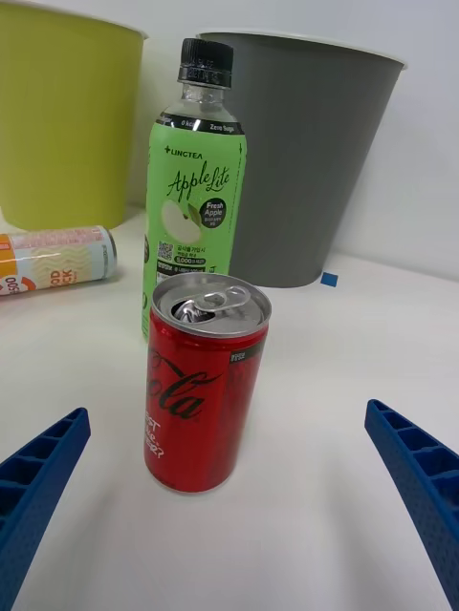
[INFO] the spot at pixel (370, 388) observed depth: 293mm
[INFO] measured depth of the orange-and-pink can at (53, 260): 325mm
[INFO] front-most of the spot at pixel (350, 277), the spot at pixel (350, 122): the spot at pixel (350, 122)
[INFO] depth of the spot at pixel (250, 345): 150mm
[INFO] depth at the spot at pixel (36, 392): 239mm
